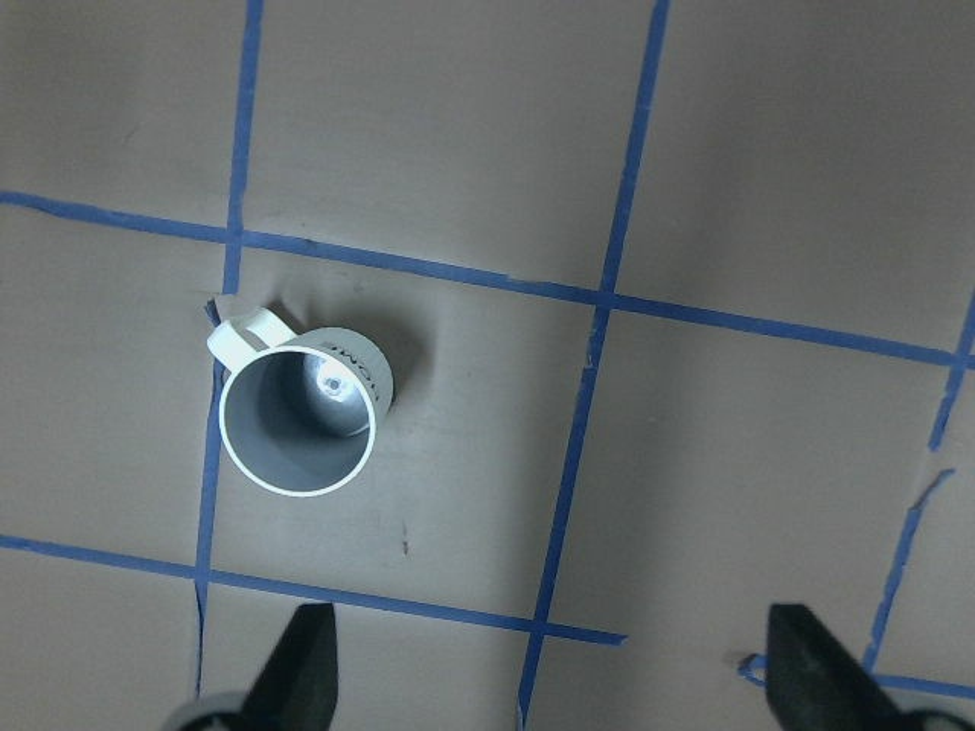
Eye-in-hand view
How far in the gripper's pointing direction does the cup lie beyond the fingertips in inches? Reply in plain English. Still 12.1 inches.
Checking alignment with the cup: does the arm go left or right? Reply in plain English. Left, I think.
